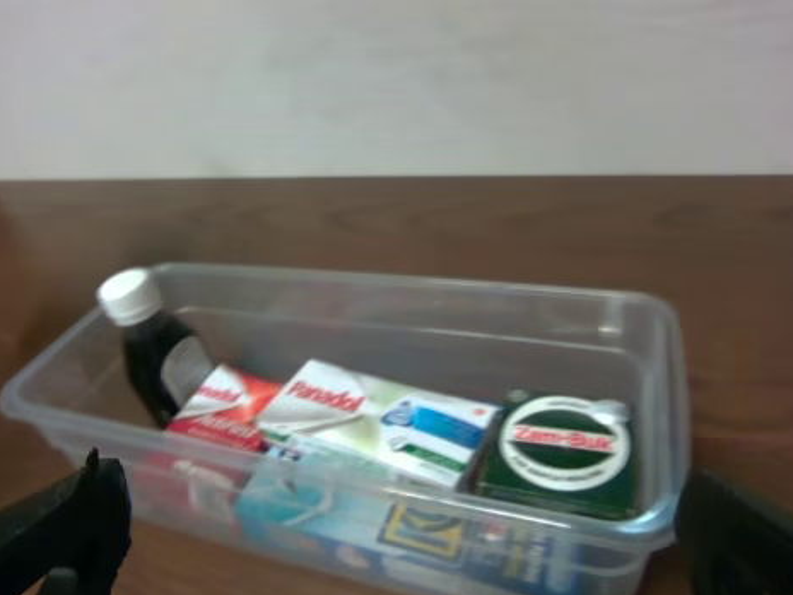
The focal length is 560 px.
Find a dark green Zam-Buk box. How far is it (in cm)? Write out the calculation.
Position in the image: (561, 450)
Edge pixels: (491, 440), (634, 464)
Size in the image = √((634 - 491)² + (464 - 440)²) = 145 px
Real size ≈ 6.3 cm
Depth = focal length · real size / size in the image = 560 · 6.3 / 145 = 24.3 cm
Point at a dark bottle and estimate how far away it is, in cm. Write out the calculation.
Position in the image: (170, 365)
Edge pixels: (111, 277), (189, 399)
Size in the image = √((189 - 111)² + (399 - 277)²) = 145 px
Real size ≈ 8.8 cm
Depth = focal length · real size / size in the image = 560 · 8.8 / 145 = 34.0 cm
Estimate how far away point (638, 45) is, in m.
0.499
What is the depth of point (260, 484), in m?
0.252
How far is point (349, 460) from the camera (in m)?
0.271
